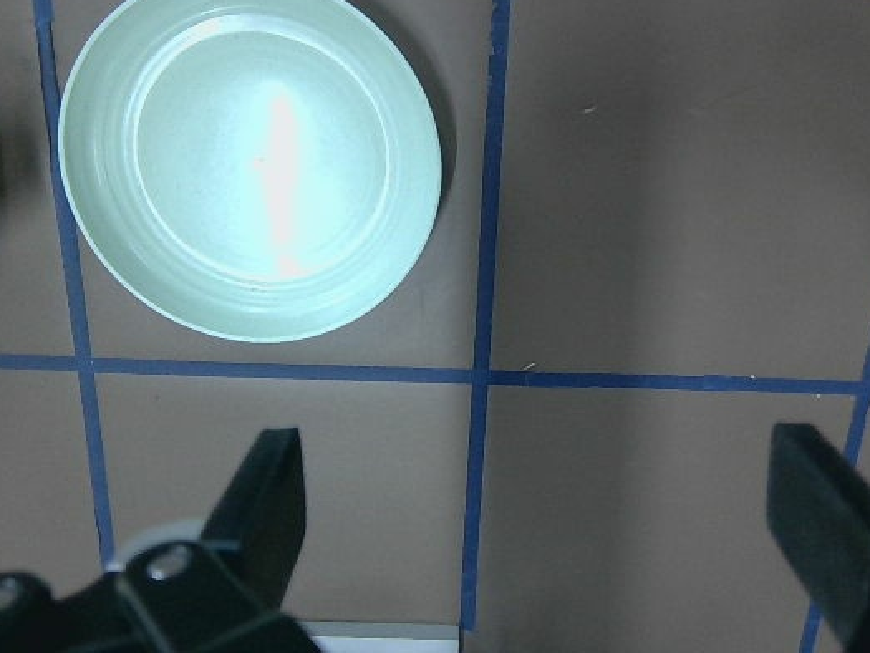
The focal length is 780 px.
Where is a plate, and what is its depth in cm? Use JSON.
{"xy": [251, 146], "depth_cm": 42.2}
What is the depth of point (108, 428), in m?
0.483
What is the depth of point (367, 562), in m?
0.518
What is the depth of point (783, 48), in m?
0.415
